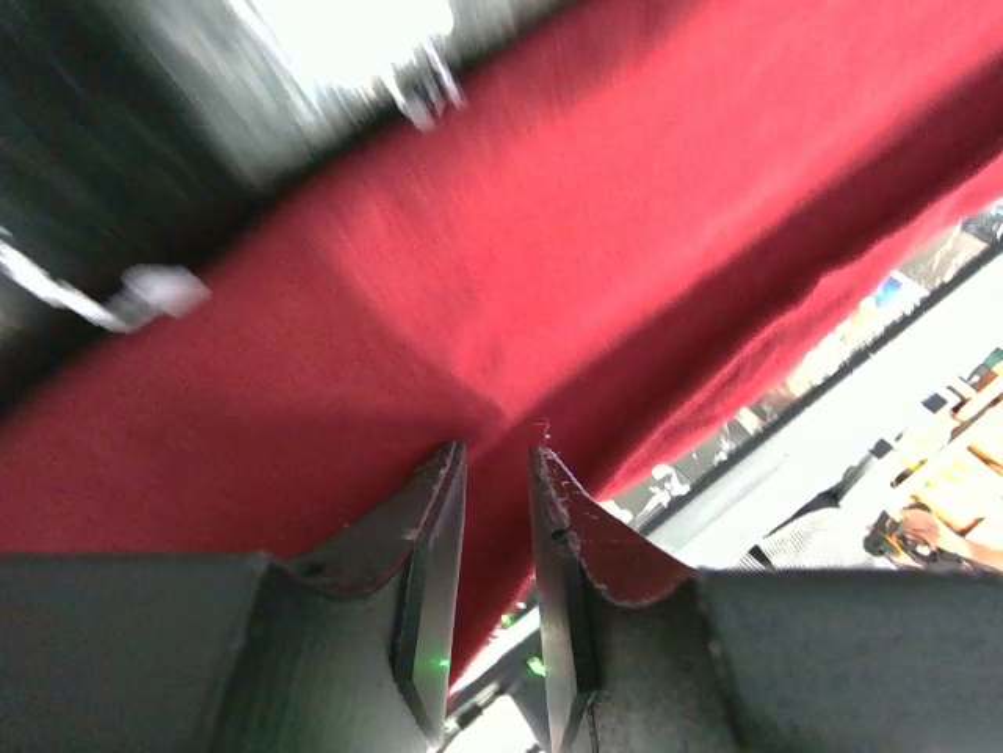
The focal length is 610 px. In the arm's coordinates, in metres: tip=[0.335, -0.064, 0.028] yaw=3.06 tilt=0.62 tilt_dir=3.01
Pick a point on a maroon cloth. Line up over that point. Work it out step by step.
Maroon cloth: at (394, 283)
Where the gripper would land: (467, 425)
Gap right in the picture: about -0.014 m
Gap up in the picture: about 0.056 m
Picture right, in the arm's axes = (cos(yaw), sin(yaw)) = (cos(3.06), sin(3.06)) = (-0.997, 0.082)
Picture up, in the arm's axes = (-sin(yaw), cos(yaw)) = (-0.082, -0.997)
Move = gap right * picture right + gap up * picture up = -0.014 * (-0.997, 0.082) + 0.056 * (-0.082, -0.997) = (0.009, -0.057) m
Target = tip + move = (0.335, -0.064) + (0.009, -0.057) = (0.344, -0.121) m
Length of the move = sqrt(0.009^2 + (-0.057)^2) = 0.058 m
Lined up before moving (within 0.02 m)? 0.058 >= 0.02, so no
